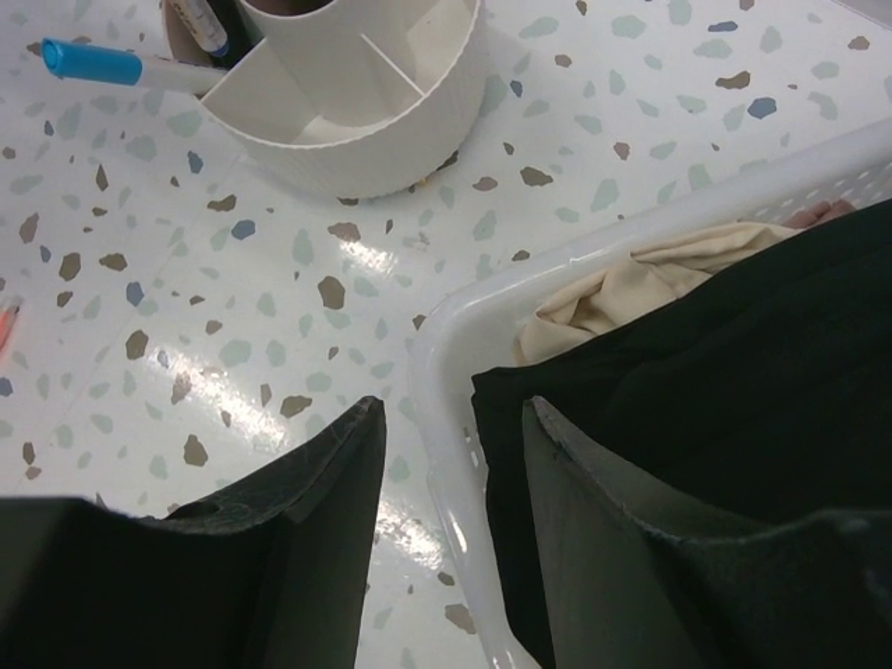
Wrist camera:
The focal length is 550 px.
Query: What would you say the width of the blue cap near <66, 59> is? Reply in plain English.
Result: From the image, the width of the blue cap near <66, 59> is estimated at 0.5 inches.
